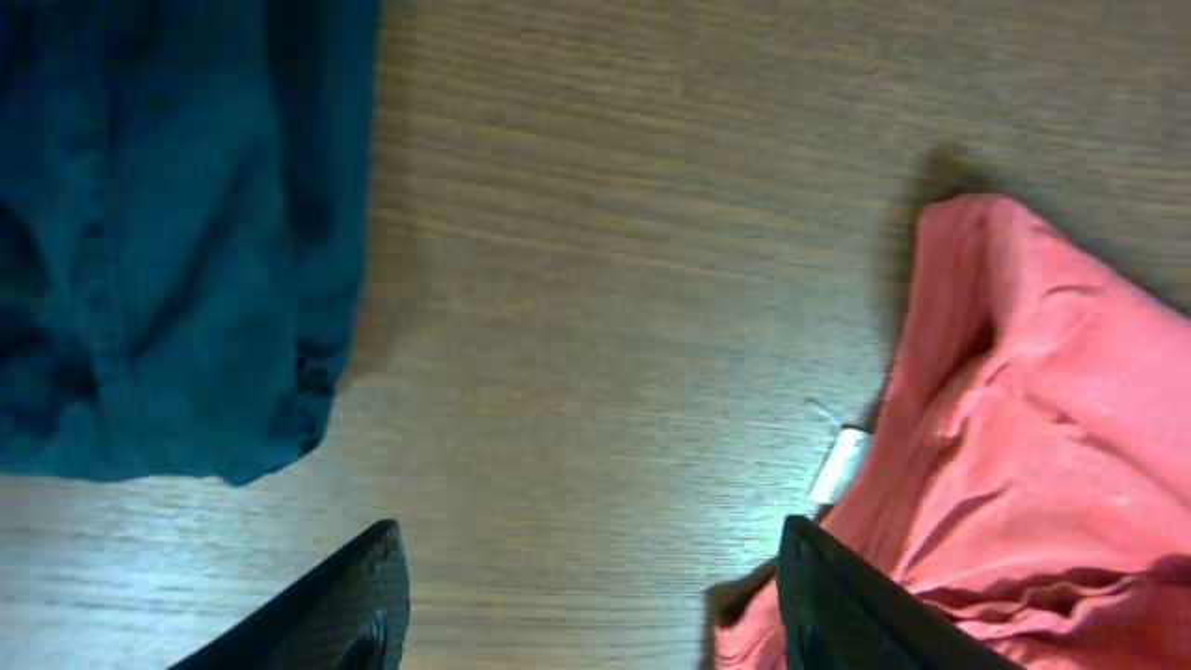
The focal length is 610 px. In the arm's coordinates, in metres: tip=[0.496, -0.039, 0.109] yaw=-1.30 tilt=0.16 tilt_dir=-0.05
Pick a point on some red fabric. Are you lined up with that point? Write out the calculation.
Red fabric: pixel (1015, 509)
Where the gripper would land: (580, 334)
Gap right in the picture ≈ 0.165 m
Gap up in the picture ≈ -0.069 m
Picture right, in the arm's axes = (cos(yaw), sin(yaw)) = (cos(-1.30), sin(-1.30)) = (0.267, -0.964)
Picture up, in the arm's axes = (-sin(yaw), cos(yaw)) = (0.964, 0.267)
Move = gap right × picture right + gap up × picture up = 0.165 × (0.267, -0.964) + (-0.069) × (0.964, 0.267) = (-0.022, -0.177) m
Goal = tip + move = (0.496, -0.039) + (-0.022, -0.177) = (0.474, -0.216) m
Length of the move = √((-0.022)² + (-0.177)²) = 0.178 m
Lined up (within 0.02 m)? 0.178 ≥ 0.02, so no
